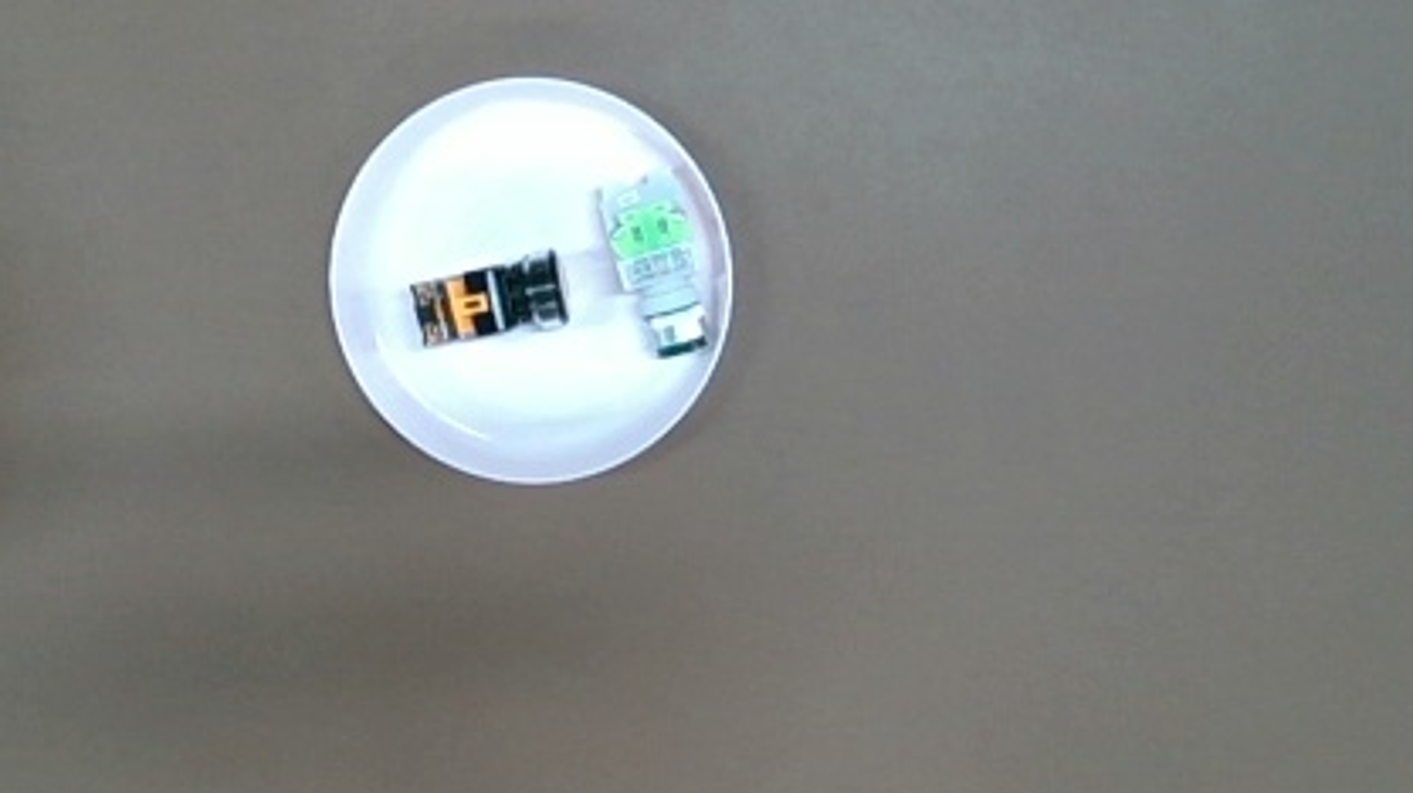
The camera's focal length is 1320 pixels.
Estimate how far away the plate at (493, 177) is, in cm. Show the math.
True span ≈ 18.5 cm
Edges: (530, 79), (530, 482)
Span in the image = 482 − 79 = 403 px
Depth = focal length × true span / span in the image = 1320 × 18.5 / 403 = 60.6 cm
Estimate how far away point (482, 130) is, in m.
0.598
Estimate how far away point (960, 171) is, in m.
0.594
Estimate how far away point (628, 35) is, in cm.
59.3
